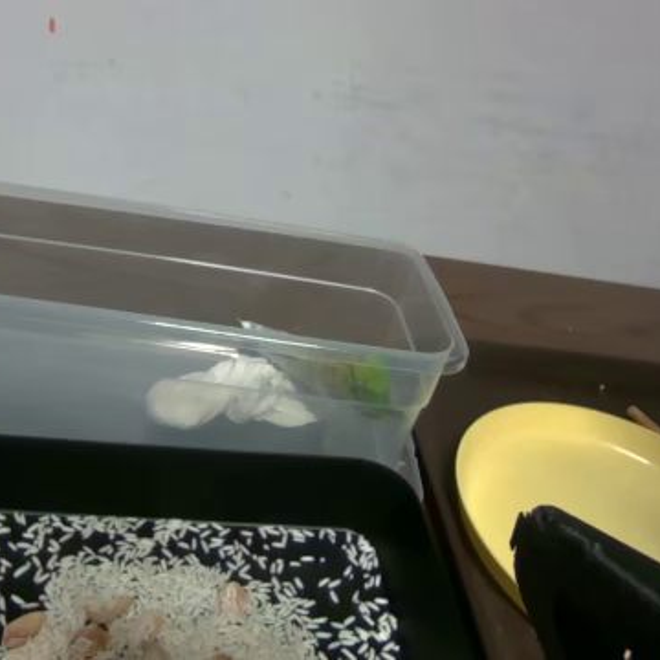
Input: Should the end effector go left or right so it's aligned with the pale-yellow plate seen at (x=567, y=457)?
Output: Right, judging by the image.
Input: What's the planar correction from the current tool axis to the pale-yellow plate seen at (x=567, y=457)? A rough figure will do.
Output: Go 0.19 metres to the right and 0.16 metres down.
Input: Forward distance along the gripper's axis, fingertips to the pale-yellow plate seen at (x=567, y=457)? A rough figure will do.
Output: Still 0.22 metres.
